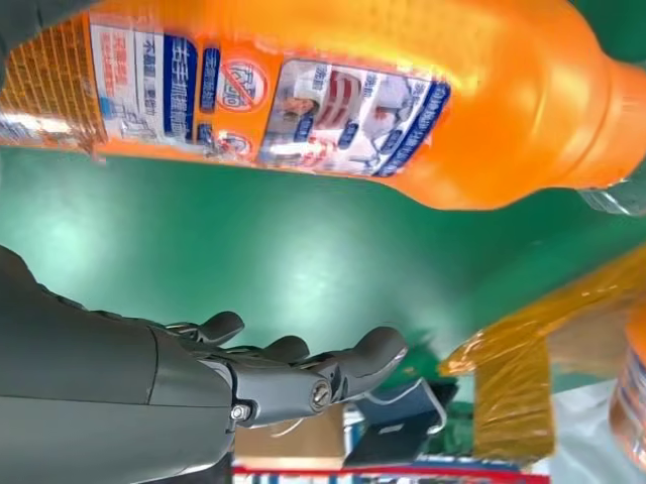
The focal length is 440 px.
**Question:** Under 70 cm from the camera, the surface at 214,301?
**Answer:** yes

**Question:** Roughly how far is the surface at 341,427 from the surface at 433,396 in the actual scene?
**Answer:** 215 mm

